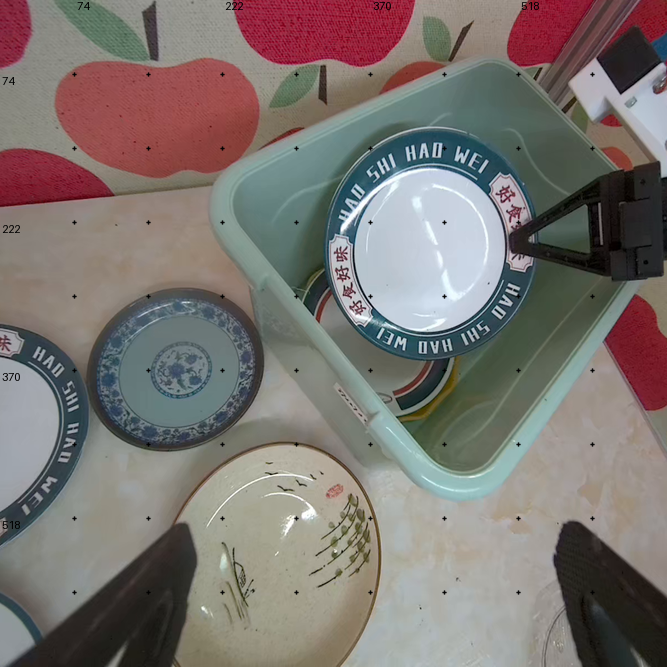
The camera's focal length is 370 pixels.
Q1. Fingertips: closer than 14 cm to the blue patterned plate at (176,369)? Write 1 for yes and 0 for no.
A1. 0

